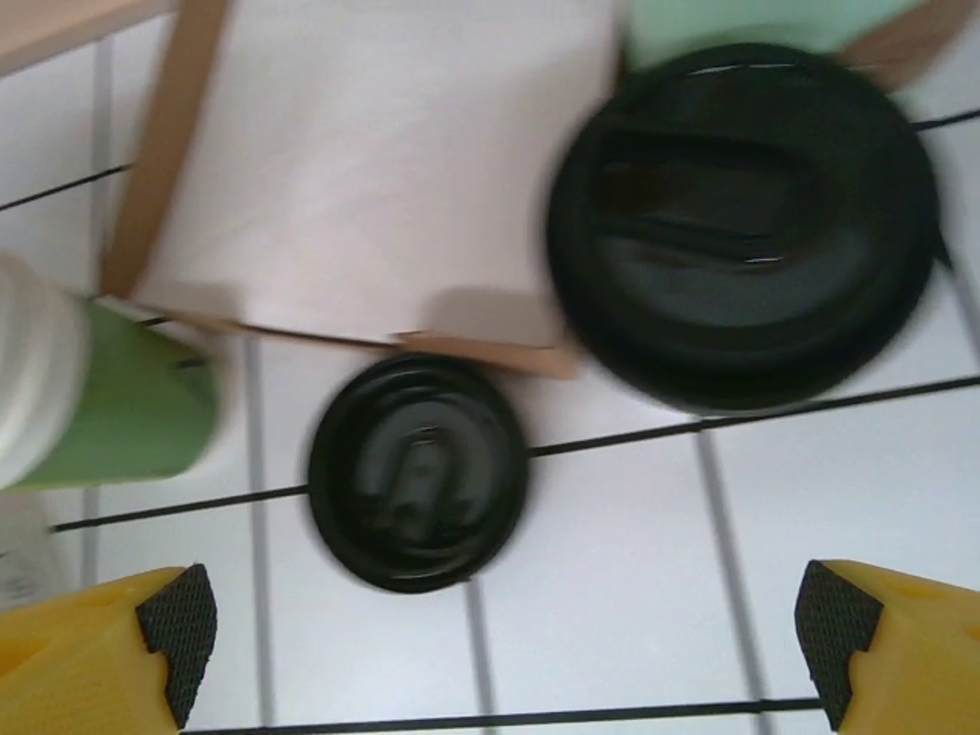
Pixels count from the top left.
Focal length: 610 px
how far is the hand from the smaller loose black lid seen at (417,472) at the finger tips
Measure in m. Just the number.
0.153
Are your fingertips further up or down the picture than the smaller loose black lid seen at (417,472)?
down
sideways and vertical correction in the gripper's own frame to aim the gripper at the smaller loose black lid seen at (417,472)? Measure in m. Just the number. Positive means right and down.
(-0.032, 0.071)
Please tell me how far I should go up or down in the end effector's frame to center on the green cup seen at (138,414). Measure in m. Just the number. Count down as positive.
0.045
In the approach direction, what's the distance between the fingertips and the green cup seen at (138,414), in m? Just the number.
0.133
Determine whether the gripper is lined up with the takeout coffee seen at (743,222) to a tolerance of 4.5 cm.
no
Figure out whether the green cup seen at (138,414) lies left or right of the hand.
left
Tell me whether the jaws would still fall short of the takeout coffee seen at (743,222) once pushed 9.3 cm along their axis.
no
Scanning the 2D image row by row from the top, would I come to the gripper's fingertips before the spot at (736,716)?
yes
